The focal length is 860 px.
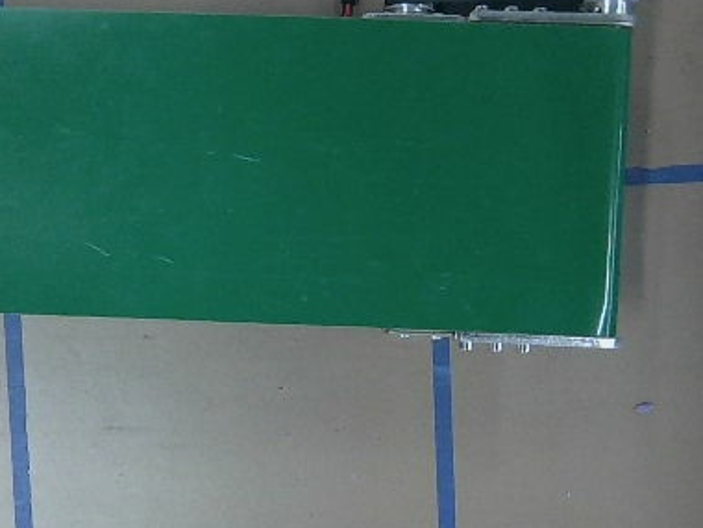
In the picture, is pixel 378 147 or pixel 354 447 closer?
pixel 378 147

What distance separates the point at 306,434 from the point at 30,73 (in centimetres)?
24.7

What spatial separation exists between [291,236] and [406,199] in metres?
0.06

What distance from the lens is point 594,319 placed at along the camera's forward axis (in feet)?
1.43

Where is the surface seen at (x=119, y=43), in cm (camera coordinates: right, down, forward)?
(-11.4, -10.8, 41.9)

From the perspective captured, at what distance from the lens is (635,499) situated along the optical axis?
1.655 ft

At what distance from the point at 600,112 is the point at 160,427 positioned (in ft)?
0.97

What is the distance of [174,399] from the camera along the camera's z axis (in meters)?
0.49

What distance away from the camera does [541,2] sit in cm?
43.5

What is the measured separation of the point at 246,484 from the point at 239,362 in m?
0.07

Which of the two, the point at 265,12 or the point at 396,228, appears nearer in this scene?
the point at 396,228

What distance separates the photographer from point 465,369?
0.50 metres

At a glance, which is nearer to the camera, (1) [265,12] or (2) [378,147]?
(2) [378,147]

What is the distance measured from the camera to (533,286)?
434mm

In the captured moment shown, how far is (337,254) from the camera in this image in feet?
1.41

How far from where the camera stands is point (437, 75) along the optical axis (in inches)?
16.73

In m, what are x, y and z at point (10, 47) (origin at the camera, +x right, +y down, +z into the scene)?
(-0.168, -0.107, 0.416)

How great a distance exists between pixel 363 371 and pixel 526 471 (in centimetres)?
11.2

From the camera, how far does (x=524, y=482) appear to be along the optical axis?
50.1cm

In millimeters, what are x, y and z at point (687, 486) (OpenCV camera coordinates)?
(195, 130, 506)

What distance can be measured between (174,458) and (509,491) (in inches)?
7.74
